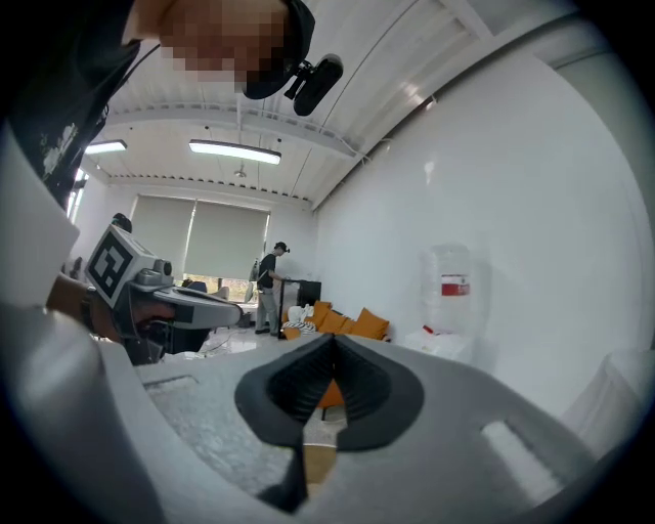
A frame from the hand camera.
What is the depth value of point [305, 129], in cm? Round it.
Approximately 158 centimetres
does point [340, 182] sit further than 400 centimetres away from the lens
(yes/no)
No
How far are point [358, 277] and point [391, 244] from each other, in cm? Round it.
Approximately 61 centimetres
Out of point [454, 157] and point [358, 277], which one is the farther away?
Point [358, 277]
